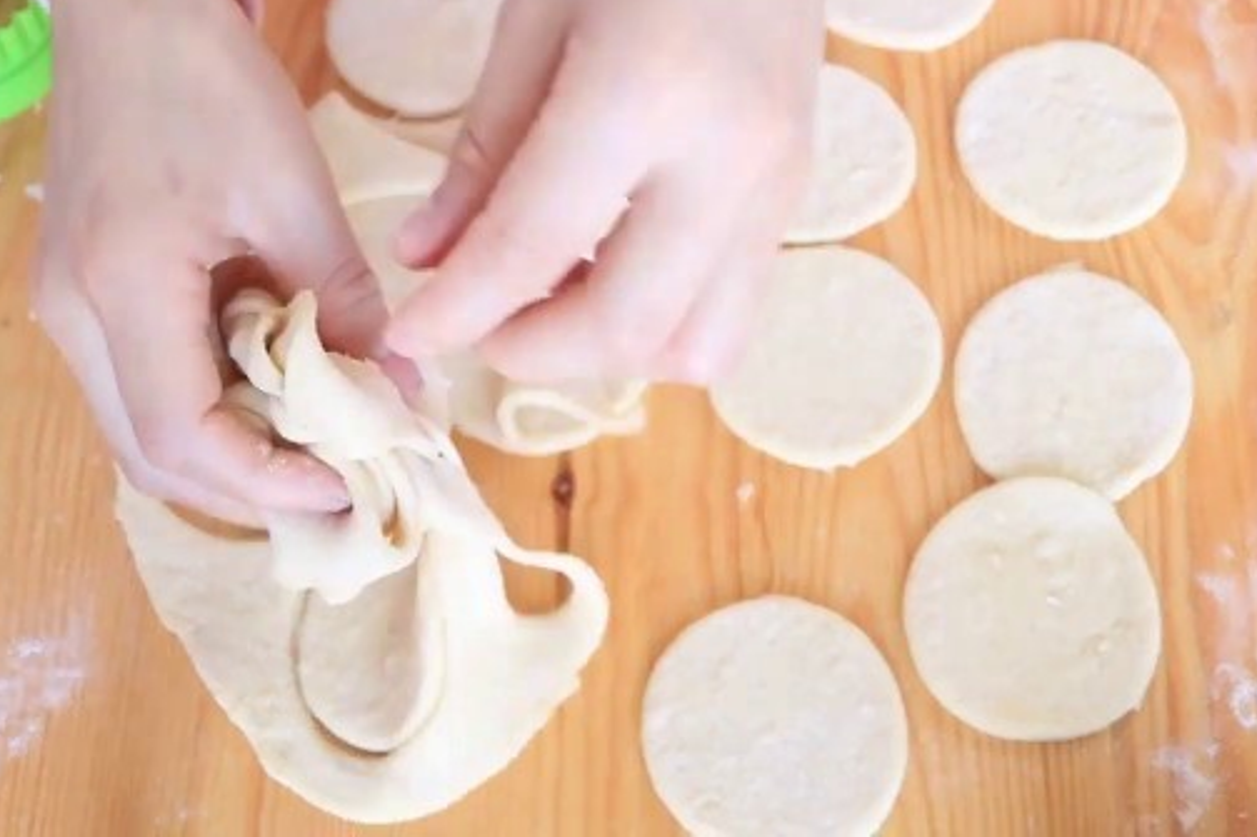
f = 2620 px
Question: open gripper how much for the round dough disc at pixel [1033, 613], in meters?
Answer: 0.080 m

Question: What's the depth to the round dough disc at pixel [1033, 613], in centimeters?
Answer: 79.8 cm

